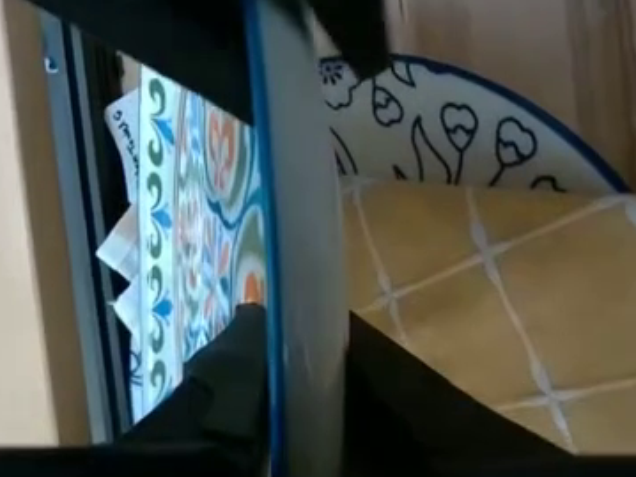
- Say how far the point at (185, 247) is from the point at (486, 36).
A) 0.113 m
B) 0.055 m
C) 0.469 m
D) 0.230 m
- A)
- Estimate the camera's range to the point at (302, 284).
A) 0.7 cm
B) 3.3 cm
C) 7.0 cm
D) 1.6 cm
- C)
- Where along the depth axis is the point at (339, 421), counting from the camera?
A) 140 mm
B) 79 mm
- B)
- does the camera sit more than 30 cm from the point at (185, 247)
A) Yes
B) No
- B)
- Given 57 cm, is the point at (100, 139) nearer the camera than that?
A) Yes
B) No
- A)
